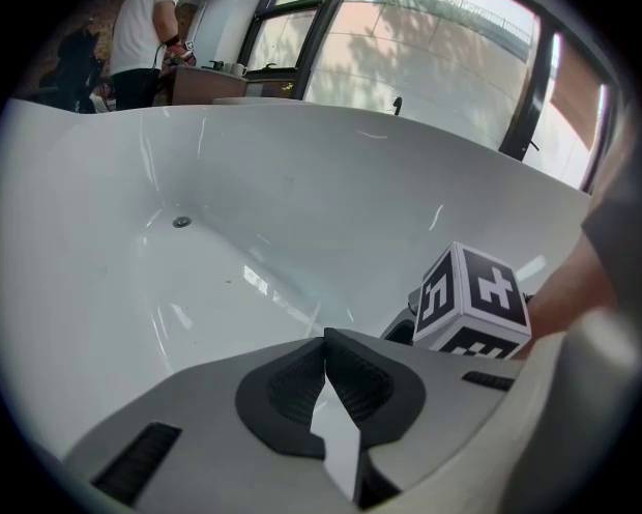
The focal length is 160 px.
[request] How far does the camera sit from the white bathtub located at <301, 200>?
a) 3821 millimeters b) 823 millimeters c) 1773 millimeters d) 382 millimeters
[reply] d)
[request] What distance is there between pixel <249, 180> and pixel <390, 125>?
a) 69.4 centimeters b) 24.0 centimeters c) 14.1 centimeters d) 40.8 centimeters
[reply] d)
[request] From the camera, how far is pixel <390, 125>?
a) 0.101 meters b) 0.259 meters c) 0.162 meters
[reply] b)
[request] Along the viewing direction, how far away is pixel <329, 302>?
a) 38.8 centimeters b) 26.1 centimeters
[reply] a)
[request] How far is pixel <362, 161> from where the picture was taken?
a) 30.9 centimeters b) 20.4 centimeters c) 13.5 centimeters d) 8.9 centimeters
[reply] a)
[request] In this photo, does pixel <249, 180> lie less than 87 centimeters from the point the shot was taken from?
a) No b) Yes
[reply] b)
